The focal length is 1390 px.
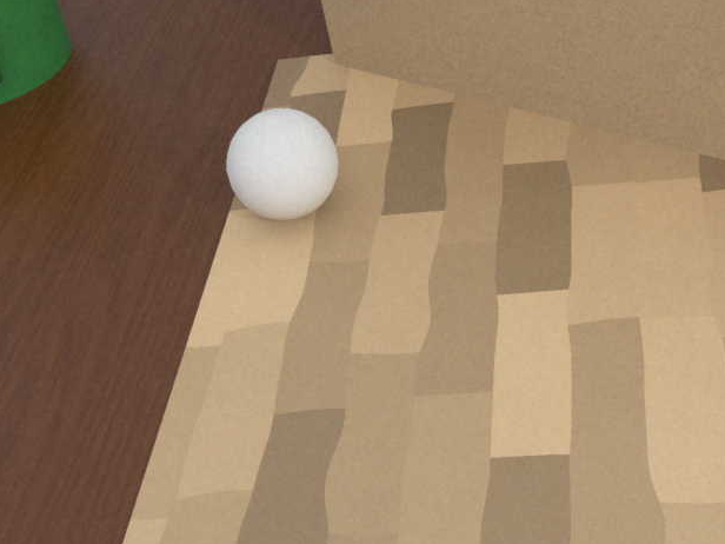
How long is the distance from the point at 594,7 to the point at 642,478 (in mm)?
197

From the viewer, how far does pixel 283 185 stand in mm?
513

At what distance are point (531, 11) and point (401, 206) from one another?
0.092m

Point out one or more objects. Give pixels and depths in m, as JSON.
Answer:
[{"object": "ball", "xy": [281, 164], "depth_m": 0.511}]

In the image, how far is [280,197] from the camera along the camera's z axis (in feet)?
1.693

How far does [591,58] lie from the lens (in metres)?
0.532

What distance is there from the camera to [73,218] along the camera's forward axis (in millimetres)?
574

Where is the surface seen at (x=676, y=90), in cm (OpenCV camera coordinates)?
(11.7, -6.8, 51.4)

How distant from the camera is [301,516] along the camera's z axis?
1.354 ft

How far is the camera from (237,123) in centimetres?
61.3

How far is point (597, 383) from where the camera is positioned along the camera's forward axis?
17.12 inches

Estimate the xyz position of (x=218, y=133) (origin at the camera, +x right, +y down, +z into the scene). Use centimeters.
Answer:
(-6.3, -6.1, 60.8)

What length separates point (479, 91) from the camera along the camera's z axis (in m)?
0.583

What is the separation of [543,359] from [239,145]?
147mm
